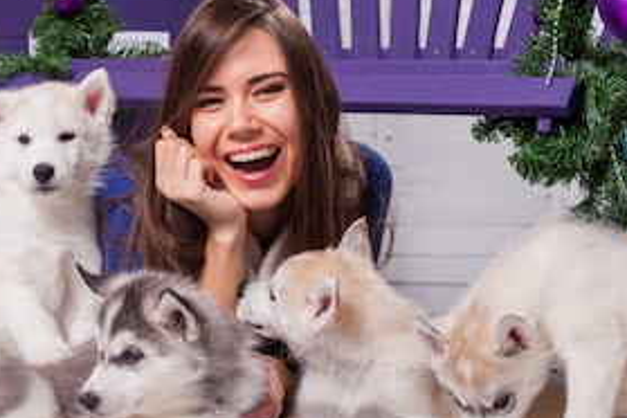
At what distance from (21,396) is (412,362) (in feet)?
1.95

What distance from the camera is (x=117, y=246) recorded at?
2857mm

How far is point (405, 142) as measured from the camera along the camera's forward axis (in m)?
6.35

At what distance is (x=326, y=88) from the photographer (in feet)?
9.02

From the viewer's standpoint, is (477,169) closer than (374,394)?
No

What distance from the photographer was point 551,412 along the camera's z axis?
2.49 metres

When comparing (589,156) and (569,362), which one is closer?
(569,362)

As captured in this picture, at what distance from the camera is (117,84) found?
13.6ft

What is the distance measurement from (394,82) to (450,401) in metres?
1.71

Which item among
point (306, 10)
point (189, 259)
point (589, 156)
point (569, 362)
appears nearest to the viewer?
point (569, 362)

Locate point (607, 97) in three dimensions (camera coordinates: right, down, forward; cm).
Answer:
(67, -25, 350)

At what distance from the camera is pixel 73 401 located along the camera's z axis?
2.23m

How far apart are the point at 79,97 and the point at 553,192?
12.6 feet

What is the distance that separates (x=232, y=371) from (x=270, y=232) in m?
0.64

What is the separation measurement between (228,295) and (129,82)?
1654mm

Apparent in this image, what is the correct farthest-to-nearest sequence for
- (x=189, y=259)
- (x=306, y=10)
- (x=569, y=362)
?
(x=306, y=10) > (x=189, y=259) > (x=569, y=362)

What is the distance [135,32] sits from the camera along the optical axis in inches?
247

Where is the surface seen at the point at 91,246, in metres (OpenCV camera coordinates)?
(-0.41, 0.07, 2.81)

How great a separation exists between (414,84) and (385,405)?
1731mm

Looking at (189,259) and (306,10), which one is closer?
(189,259)

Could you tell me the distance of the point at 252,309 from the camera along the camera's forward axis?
7.80ft

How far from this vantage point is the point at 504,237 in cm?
638

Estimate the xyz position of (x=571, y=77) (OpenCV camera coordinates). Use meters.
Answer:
(0.62, -0.31, 3.69)
